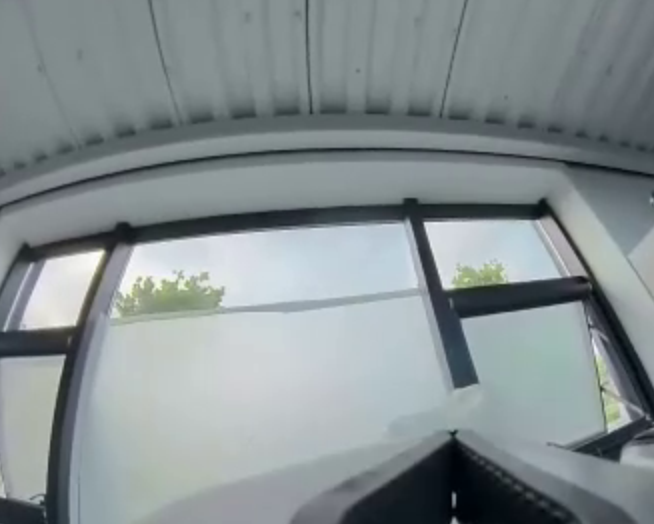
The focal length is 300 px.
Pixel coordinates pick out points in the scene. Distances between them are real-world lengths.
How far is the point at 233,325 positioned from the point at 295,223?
623mm

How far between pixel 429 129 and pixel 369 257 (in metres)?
0.744

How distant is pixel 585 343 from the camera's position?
105.8 cm

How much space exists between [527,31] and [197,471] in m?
2.401

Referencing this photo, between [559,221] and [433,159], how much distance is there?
34.44 inches

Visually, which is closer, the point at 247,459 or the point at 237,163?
the point at 247,459

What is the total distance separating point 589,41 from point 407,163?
4.147 feet

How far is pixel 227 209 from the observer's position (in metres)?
1.730

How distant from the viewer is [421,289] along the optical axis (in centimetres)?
132.4

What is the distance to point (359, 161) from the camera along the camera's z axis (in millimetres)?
1482

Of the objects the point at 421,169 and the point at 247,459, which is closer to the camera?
the point at 247,459

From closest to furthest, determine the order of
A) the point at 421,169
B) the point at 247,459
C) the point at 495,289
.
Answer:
the point at 247,459
the point at 495,289
the point at 421,169

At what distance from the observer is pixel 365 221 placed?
5.413 ft

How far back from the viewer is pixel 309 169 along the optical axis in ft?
4.971

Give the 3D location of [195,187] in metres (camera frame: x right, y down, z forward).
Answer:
(-0.687, -0.378, 1.611)

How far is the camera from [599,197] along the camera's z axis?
121.9 cm

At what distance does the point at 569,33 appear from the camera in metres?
1.023

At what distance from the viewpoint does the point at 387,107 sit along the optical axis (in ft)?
5.049

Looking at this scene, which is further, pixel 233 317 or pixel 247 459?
pixel 233 317

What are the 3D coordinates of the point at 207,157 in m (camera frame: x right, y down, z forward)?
(-0.630, -0.526, 1.590)

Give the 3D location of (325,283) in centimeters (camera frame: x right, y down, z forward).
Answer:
(-1.1, 9.8, 146.0)

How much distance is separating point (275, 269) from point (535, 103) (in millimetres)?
1737

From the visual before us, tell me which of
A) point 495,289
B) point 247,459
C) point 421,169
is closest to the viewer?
point 247,459
